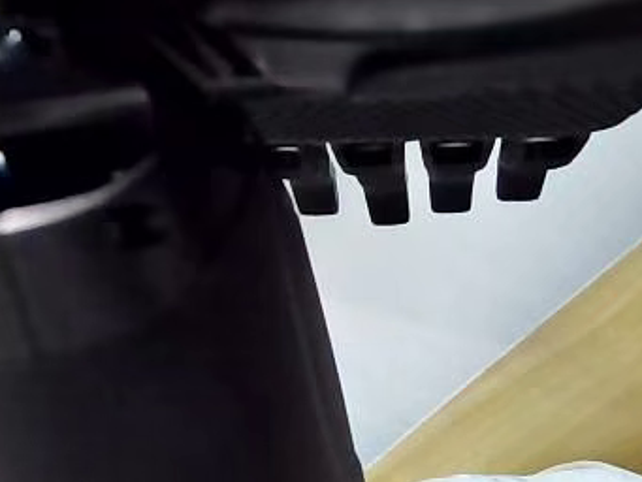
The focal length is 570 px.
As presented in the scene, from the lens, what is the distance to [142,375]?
2.12 inches

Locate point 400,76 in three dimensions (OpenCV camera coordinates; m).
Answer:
(0.009, -0.018, 0.061)

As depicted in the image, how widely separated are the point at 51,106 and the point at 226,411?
0.107ft

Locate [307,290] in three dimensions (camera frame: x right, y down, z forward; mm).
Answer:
(-1, 6, 67)

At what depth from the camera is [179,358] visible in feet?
0.179

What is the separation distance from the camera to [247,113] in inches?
2.56

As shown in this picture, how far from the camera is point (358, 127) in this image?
7.1 cm

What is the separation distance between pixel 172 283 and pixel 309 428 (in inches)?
0.90

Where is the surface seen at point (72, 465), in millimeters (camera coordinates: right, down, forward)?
(-24, 22, 56)

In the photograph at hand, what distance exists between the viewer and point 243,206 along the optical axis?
59mm

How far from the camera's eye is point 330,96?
0.065 metres

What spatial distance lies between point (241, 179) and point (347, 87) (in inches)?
0.62

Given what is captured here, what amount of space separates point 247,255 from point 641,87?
1.90 inches

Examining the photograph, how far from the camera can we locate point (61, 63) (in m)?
0.054

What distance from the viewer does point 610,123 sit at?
0.070m

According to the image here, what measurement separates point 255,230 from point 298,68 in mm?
18

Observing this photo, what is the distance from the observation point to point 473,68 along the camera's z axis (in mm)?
60
